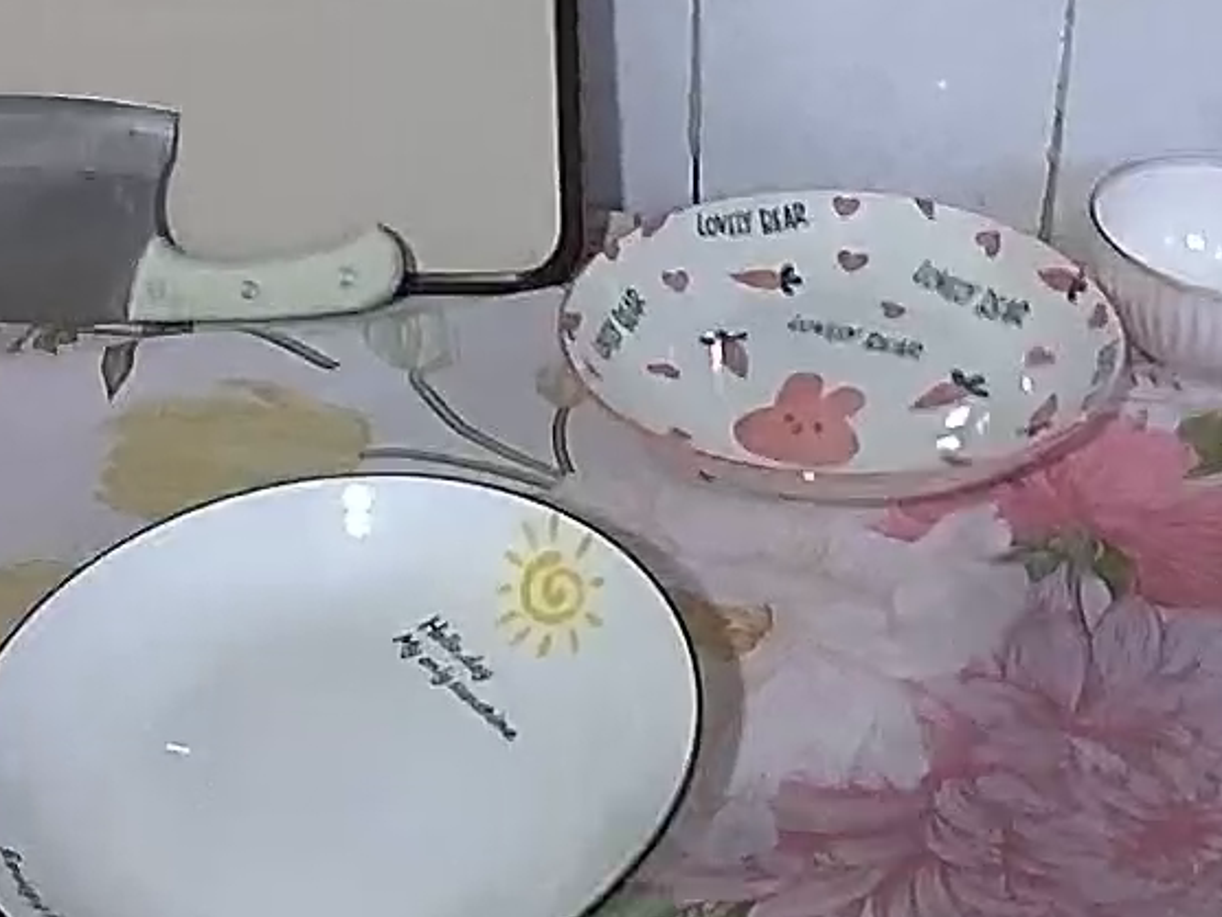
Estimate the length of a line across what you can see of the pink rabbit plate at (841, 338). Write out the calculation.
Real size: about 20.2 cm
Edge pixels: (562, 346), (1128, 346)
Size in pixels = 1128 - 562 = 566 px
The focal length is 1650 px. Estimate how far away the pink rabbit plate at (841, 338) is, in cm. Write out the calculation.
Depth = focal length * real size / size in pixels = 1650 * 20.2 / 566 = 58.9 cm
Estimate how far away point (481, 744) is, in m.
0.452
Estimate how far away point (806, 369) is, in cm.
59.5
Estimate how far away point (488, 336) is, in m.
0.621
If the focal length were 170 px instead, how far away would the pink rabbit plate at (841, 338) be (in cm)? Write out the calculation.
Depth = focal length * real size / size in pixels = 170 * 20.2 / 566 = 6.1 cm
